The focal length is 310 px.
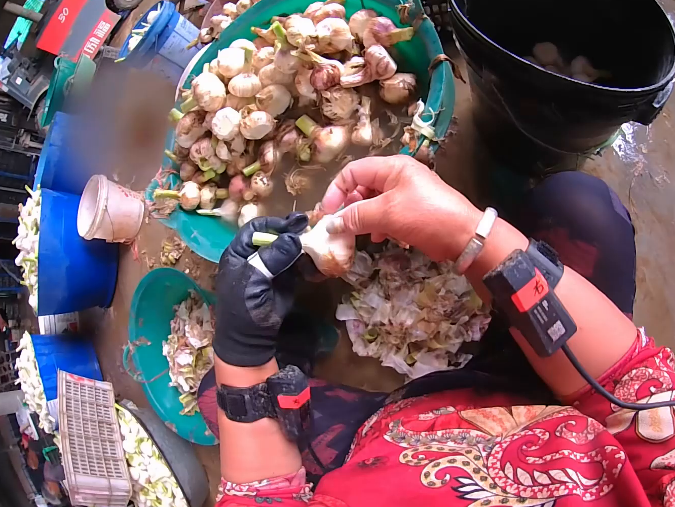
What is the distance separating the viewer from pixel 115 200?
1051mm

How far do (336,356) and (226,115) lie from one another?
0.609 m

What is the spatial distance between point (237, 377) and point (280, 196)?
32.0cm

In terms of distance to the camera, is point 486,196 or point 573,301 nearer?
point 573,301

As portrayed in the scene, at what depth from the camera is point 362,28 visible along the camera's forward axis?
401 millimetres

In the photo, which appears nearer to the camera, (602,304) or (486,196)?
(602,304)

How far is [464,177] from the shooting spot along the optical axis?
25.57 inches

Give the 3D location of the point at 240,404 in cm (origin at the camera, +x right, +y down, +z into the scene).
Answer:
(-9.5, 13.7, 25.4)

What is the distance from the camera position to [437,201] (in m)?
0.208

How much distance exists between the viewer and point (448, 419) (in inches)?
8.76

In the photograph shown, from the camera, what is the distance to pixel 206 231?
20.14 inches

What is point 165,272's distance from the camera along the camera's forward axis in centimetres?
91.8

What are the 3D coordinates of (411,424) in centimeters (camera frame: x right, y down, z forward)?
(6.0, 14.9, 23.8)

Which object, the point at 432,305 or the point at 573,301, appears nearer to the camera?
the point at 573,301

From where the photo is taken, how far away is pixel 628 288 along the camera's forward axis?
0.629 ft

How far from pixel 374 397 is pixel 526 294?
34.1 cm

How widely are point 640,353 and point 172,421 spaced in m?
1.171

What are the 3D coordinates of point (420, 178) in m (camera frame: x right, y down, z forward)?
(0.060, -0.055, 0.217)

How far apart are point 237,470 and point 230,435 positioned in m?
0.038

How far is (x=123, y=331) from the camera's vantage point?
130.5 cm

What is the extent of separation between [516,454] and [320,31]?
53.8 centimetres
